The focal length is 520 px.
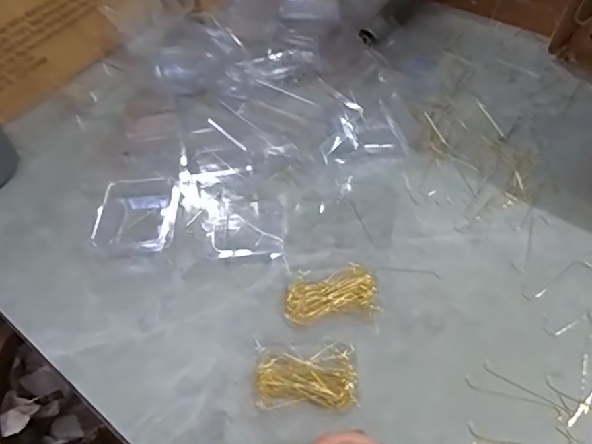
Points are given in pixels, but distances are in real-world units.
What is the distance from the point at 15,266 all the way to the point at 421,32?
1.666 ft

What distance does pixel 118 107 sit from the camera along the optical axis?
1.959ft

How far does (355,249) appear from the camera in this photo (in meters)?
0.43

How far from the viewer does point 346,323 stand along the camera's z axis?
388 mm

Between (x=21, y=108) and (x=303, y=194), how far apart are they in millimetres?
362

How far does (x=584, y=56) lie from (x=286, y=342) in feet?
1.50

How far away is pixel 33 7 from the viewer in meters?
0.56

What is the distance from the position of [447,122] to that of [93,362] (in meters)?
0.40

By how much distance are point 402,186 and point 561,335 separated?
0.18 metres

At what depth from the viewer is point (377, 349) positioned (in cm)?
37.8

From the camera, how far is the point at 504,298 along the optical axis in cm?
39.9

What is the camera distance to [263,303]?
41.0 cm

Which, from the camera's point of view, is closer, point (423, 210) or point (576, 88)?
point (423, 210)

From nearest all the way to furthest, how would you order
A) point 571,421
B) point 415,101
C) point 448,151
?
point 571,421 → point 448,151 → point 415,101

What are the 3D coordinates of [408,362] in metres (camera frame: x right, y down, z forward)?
(0.081, 0.102, 0.372)

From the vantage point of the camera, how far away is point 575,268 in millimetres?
408

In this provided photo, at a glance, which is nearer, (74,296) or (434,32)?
(74,296)

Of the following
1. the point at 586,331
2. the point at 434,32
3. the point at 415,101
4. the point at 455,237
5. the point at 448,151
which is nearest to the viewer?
the point at 586,331

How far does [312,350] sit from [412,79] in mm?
339

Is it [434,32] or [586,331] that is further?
[434,32]

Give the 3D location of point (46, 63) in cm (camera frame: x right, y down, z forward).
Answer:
(-28.9, -18.4, 60.2)

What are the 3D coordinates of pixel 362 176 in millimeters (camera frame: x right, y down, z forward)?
(64, -43, 492)

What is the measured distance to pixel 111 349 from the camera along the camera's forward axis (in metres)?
0.40
